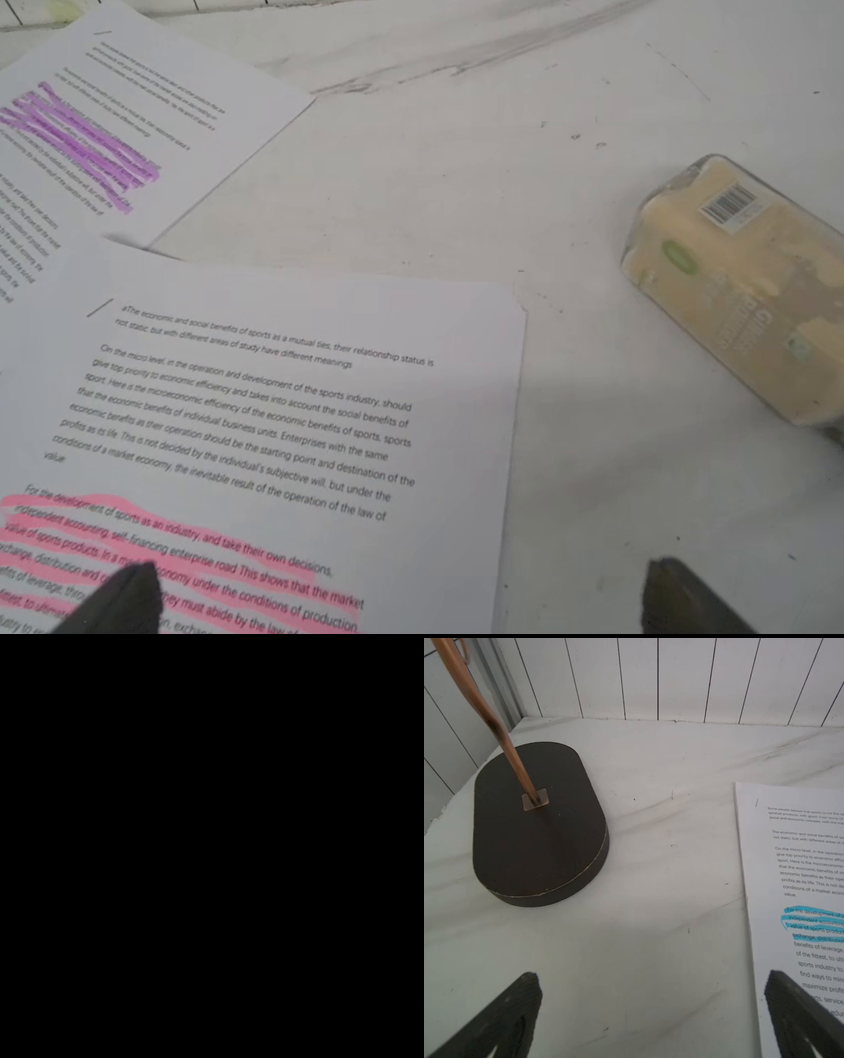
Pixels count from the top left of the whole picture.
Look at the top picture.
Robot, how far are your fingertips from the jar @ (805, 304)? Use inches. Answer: 6.1
